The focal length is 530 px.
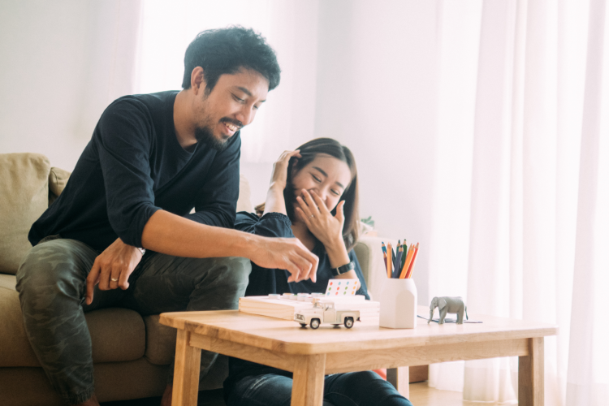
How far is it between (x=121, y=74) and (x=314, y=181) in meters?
1.51

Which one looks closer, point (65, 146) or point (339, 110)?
point (65, 146)

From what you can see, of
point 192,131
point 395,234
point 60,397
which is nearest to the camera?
point 60,397

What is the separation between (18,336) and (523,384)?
1.18m

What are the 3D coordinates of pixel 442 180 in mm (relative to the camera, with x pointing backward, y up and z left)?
(-2307, 97, -600)

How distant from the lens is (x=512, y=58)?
80.2 inches

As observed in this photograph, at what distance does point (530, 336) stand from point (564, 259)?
865 mm

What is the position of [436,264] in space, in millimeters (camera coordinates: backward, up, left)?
(-2293, -266, -572)

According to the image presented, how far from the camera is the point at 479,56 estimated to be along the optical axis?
211cm

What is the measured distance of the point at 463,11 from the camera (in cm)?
234

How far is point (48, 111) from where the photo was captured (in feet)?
8.24

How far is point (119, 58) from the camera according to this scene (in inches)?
104

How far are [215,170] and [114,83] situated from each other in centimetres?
137

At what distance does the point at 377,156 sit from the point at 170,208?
1696mm

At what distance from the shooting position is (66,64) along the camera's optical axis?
2.56m

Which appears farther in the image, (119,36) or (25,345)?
(119,36)

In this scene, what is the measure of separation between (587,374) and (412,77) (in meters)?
1.70

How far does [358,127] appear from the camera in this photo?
3.15 metres

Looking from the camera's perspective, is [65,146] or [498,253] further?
[65,146]

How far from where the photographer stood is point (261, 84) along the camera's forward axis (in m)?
1.43

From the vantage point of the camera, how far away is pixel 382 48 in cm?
304

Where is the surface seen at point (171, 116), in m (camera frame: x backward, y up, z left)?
(-1.48, 0.24, 0.37)

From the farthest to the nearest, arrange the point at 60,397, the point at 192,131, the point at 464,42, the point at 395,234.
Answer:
the point at 395,234, the point at 464,42, the point at 192,131, the point at 60,397
